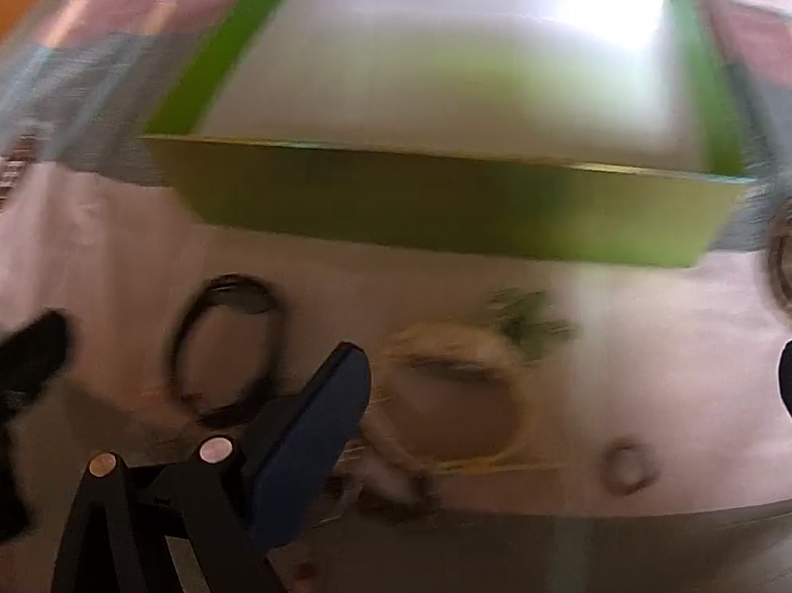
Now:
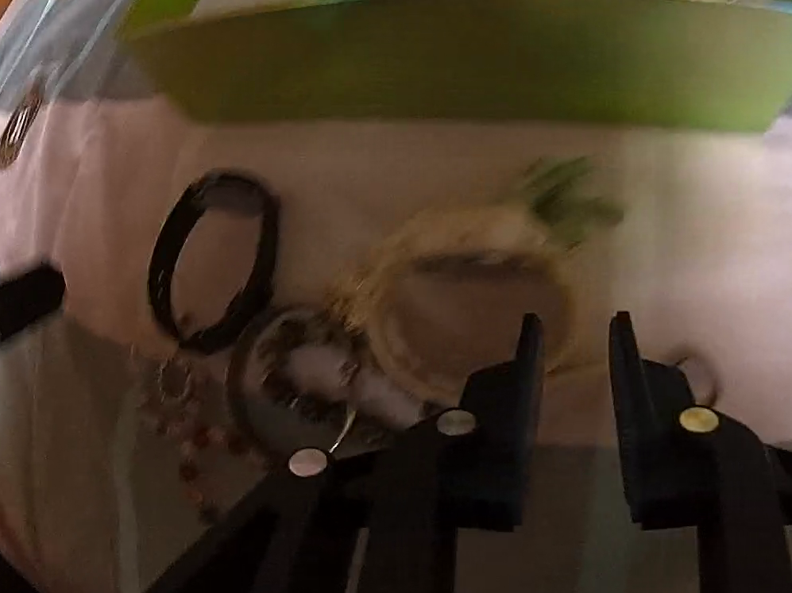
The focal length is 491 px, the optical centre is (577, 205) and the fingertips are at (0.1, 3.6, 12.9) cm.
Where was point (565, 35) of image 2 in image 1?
[525, 194]
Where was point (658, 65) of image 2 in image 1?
[603, 218]
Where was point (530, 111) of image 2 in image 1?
[498, 248]
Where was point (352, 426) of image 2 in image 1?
[356, 497]
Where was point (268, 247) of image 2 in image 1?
[275, 345]
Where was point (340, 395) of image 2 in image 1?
[343, 471]
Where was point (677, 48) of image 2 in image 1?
[616, 207]
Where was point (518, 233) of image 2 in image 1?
[493, 353]
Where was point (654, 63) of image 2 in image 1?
[600, 216]
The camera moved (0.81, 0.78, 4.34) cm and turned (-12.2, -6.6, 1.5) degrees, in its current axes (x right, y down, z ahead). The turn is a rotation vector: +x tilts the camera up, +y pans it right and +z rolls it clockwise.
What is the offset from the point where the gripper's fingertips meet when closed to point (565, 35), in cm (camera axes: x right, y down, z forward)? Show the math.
In image 1: (525, 194)
Lens distortion: too large to triangulate
Estimated depth ≈ 14.3 cm
Right of the camera ≈ -0.3 cm
Down from the camera ≈ -5.2 cm
From the fingertips = (right, down, depth) − fingertips = (-0.3, -5.2, 14.3) − (0.1, 3.6, 12.9) = (-0.4, -8.8, 1.4) cm
If I closed now, would that point be between the fingertips? no
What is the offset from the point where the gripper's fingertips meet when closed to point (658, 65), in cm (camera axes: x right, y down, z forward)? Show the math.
In image 1: (603, 218)
Lens distortion: too large to triangulate
Estimated depth ≈ 15.6 cm
Right of the camera ≈ 2.7 cm
Down from the camera ≈ -4.6 cm
From the fingertips = (right, down, depth) − fingertips = (2.7, -4.6, 15.6) − (0.1, 3.6, 12.9) = (2.6, -8.2, 2.7) cm
If I closed now, would that point be between the fingertips? no
